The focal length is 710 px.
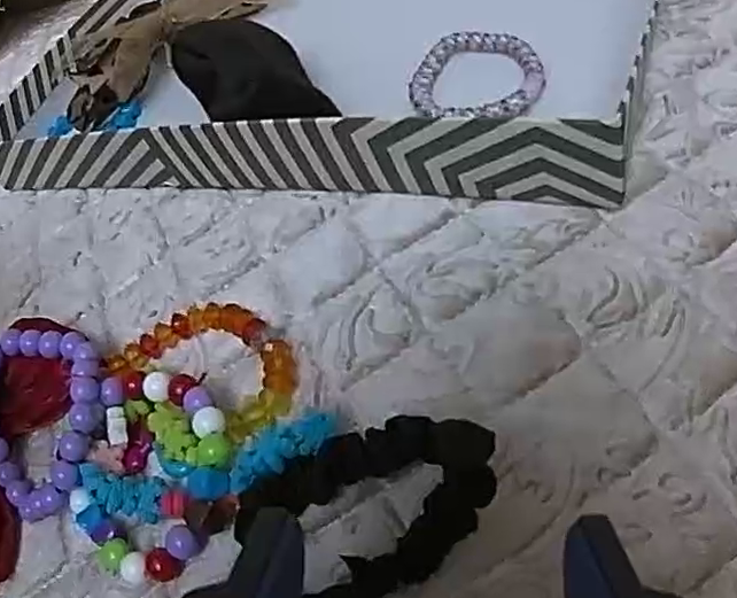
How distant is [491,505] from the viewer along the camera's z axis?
16.5 cm

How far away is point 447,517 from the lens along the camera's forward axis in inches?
5.98

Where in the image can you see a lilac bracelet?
(476, 76)

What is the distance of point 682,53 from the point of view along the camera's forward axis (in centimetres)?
24.9

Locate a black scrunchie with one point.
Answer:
(413, 483)

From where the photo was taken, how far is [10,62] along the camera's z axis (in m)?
0.518

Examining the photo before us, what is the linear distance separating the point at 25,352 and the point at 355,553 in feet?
0.456

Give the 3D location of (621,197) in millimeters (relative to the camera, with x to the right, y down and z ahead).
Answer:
(77, -32, 206)

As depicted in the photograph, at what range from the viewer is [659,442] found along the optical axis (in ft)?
0.528

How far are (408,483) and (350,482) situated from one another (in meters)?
0.015

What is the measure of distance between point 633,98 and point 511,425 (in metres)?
0.109

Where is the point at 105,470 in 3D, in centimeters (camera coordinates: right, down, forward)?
(-8.0, 5.0, 19.7)

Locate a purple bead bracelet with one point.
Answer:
[46,414]

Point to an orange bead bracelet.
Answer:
(230, 323)

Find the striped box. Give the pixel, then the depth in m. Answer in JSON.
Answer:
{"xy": [287, 156], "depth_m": 0.248}

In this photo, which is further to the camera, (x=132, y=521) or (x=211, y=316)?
(x=211, y=316)

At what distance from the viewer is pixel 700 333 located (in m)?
0.175

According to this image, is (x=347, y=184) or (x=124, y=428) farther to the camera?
(x=347, y=184)

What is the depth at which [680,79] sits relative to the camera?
0.788 feet

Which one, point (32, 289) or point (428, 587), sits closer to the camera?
point (428, 587)

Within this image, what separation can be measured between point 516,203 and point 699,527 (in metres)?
0.121

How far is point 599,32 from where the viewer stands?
10.44 inches
